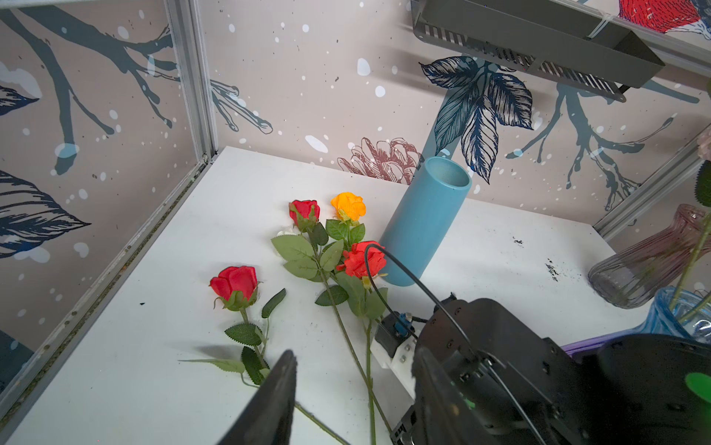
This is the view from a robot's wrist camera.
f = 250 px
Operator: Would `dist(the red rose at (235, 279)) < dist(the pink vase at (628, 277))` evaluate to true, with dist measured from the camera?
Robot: yes
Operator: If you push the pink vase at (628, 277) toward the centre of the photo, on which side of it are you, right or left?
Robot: right
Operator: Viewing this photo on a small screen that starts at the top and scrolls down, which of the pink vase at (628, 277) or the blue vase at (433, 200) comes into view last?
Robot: the pink vase
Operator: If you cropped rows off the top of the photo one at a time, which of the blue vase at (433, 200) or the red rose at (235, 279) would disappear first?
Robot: the blue vase
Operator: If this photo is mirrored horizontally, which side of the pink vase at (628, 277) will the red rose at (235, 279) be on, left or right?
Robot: right
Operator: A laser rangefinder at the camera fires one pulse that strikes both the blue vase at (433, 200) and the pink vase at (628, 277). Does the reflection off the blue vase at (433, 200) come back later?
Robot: no
